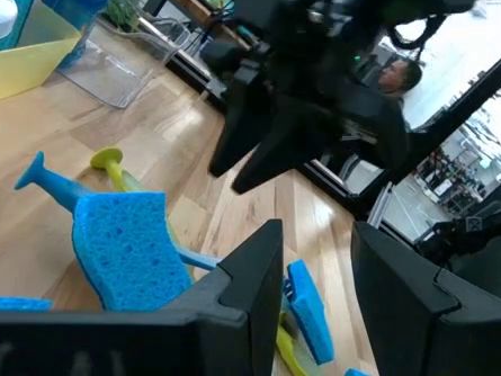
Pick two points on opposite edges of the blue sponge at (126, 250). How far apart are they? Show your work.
Actual size ≈ 6.2 cm
Endpoints: (81, 264), (169, 237)
Apparent size = √((169 − 81)² + (264 − 237)²) = 92 px
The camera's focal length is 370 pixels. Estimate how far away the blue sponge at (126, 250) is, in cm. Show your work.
Depth = focal length × actual size ÷ apparent size = 370 × 6.2 ÷ 92 = 24.9 cm
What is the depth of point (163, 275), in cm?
26.1
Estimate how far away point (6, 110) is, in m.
0.301
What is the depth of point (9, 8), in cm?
14.5
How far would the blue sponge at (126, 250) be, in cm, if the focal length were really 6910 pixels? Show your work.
Depth = focal length × actual size ÷ apparent size = 6910 × 6.2 ÷ 92 = 465.7 cm
